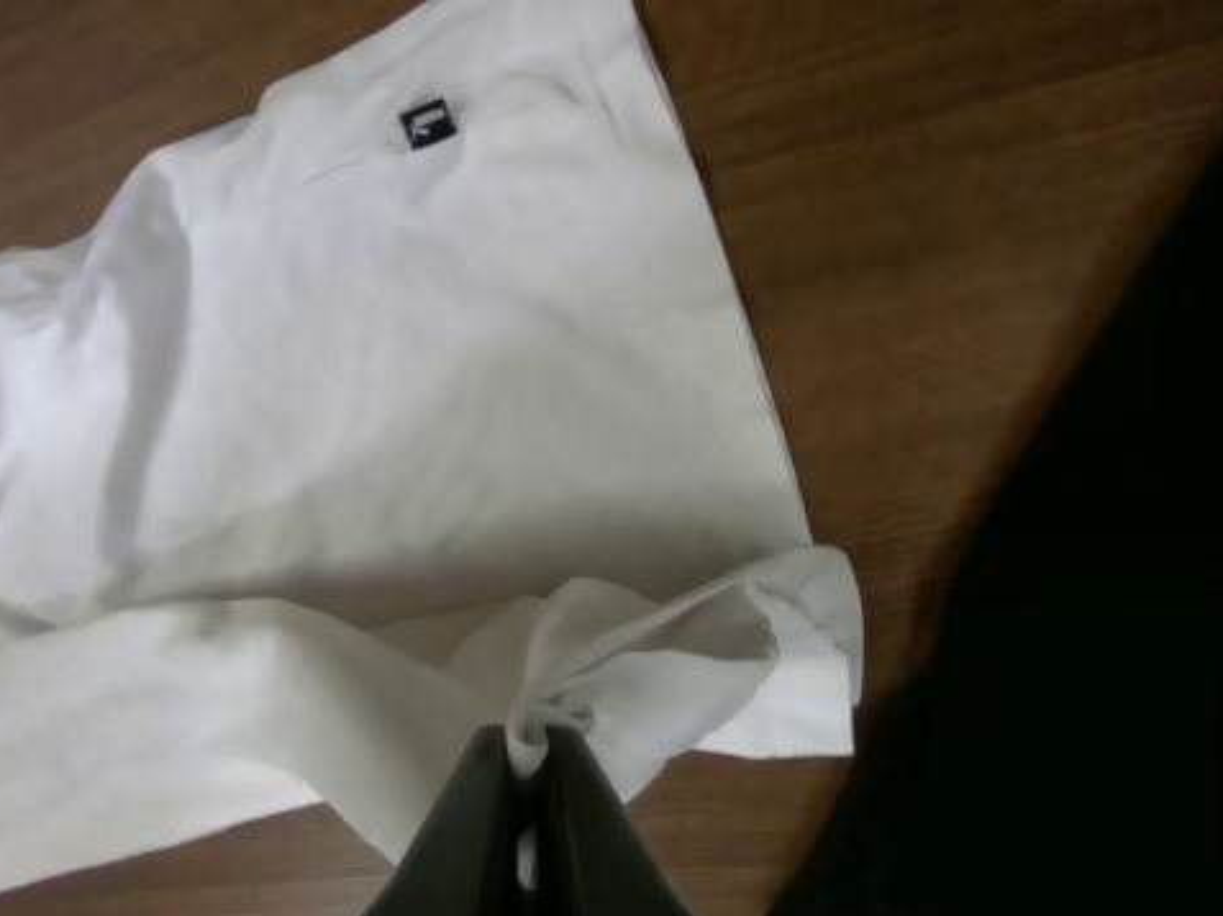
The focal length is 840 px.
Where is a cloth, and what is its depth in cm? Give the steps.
Position in the image: (232, 488)
Edge pixels: (155, 153), (303, 801)
Span in the image = √((303 − 155)² + (801 − 153)²) = 665 px
Real span ≈ 26.5 cm
Depth = focal length × real span / span in the image = 840 × 26.5 / 665 = 33.5 cm
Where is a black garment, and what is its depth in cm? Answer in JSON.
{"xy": [1108, 773], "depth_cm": 25.8}
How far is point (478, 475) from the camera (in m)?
0.306
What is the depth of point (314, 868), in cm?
34.7
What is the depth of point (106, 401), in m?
0.344
